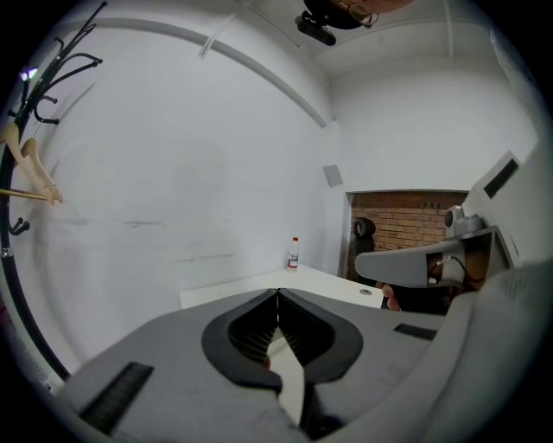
Question: Give an estimate of the distance between pixel (230, 153) and the brick wall seen at (397, 215). Tell me briefly.
Answer: approx 1.469m

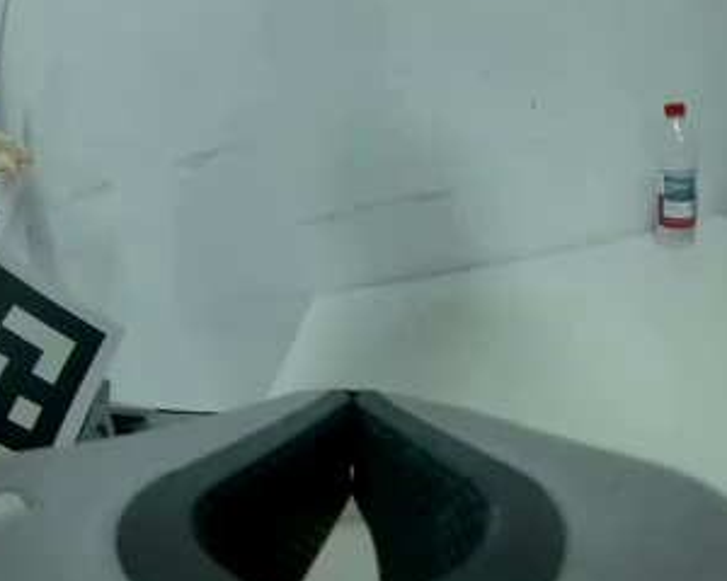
Question: Give an estimate of the distance between the small bottle seen at (677, 173) and pixel (158, 95). Tell me briefly.
Answer: approx 0.903m

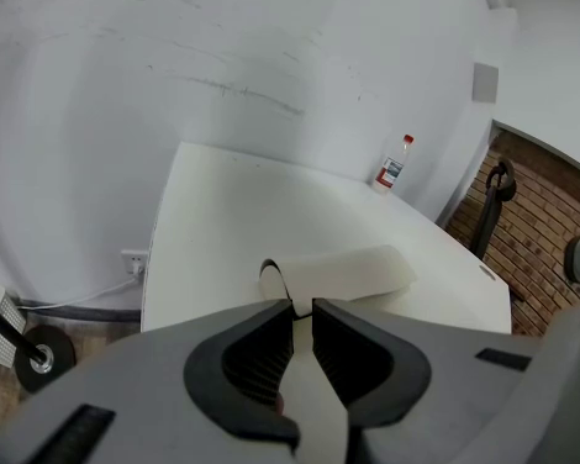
Question: Give an estimate of the distance between pixel (243, 33) and the small bottle seen at (396, 164). Tell me briefly.
Answer: approx 0.586m

